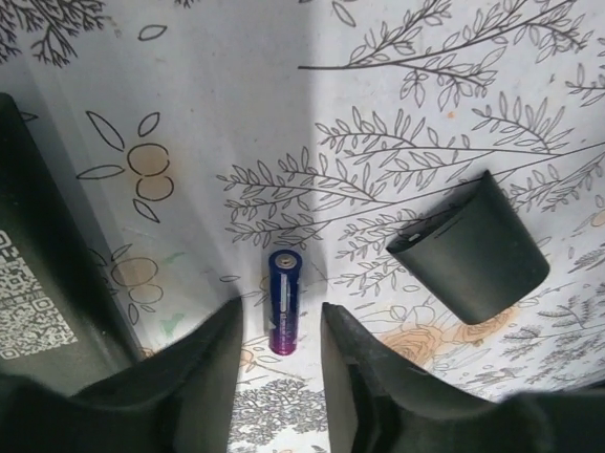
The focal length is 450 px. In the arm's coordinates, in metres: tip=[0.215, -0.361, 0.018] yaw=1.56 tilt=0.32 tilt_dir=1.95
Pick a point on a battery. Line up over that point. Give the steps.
Battery: pixel (284, 262)
Where the gripper would land: (278, 313)
Offset right in the picture ≈ 0.003 m
Offset up in the picture ≈ 0.021 m
Picture right, in the arm's axes = (cos(yaw), sin(yaw)) = (cos(1.56), sin(1.56)) = (0.011, 1.000)
Picture up, in the arm's axes = (-sin(yaw), cos(yaw)) = (-1.000, 0.011)
Move = offset right * picture right + offset up * picture up = 0.003 * (0.011, 1.000) + 0.021 * (-1.000, 0.011) = (-0.021, 0.003) m
Target = tip + move = (0.215, -0.361) + (-0.021, 0.003) = (0.194, -0.358) m
Length of the move = sqrt((-0.021)^2 + 0.003^2) = 0.021 m
Lined up to begin with (within 0.02 m)? 0.021 >= 0.02, so no
